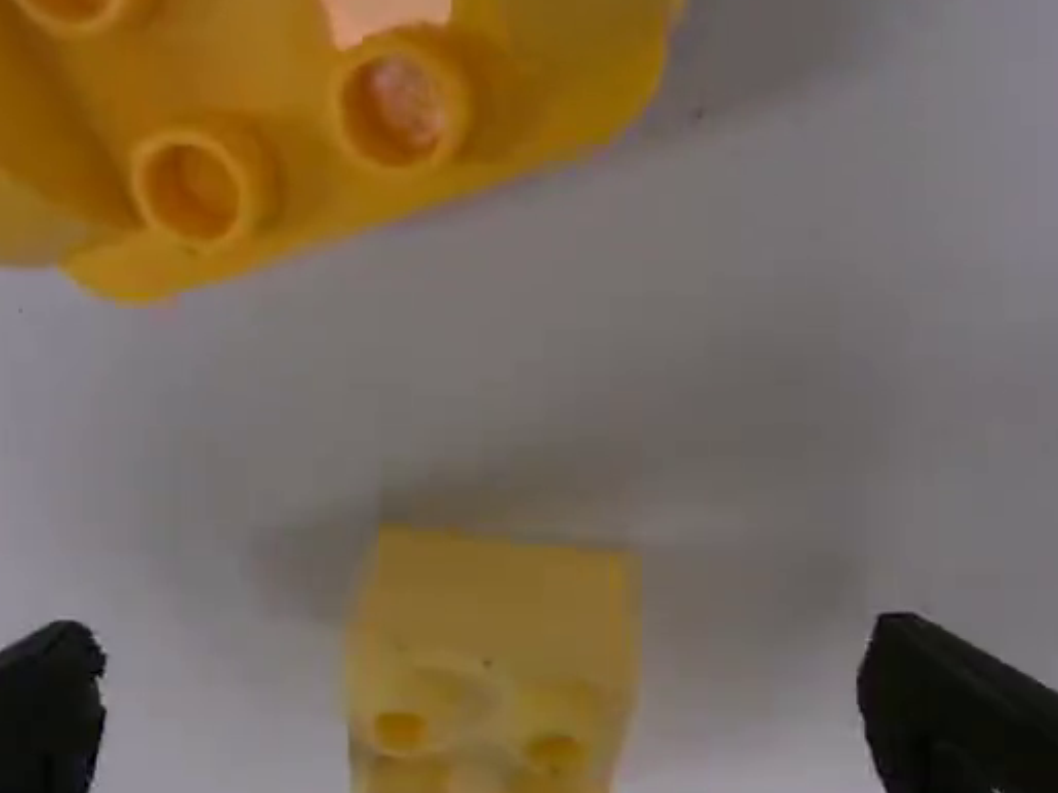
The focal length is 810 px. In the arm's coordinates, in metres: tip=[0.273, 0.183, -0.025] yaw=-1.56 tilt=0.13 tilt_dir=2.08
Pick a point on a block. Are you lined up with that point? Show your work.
Block: pixel (495, 676)
Going straight down, the gripper lands at: (485, 664)
Error right in the picture ≈ 0.002 m
Error up in the picture ≈ 0.008 m
Picture right, in the arm's axes = (cos(yaw), sin(yaw)) = (cos(-1.56), sin(-1.56)) = (0.011, -1.000)
Picture up, in the arm's axes = (-sin(yaw), cos(yaw)) = (1.000, 0.011)
Move = error right × picture right + error up × picture up = 0.002 × (0.011, -1.000) + 0.008 × (1.000, 0.011) = (0.008, -0.002) m
New position = tip + move = (0.273, 0.183) + (0.008, -0.002) = (0.281, 0.181) m
Length of the move = √(0.008² + (-0.002)²) = 0.008 m
Lined up (within 0.02 m)? 0.008 < 0.02, so yes
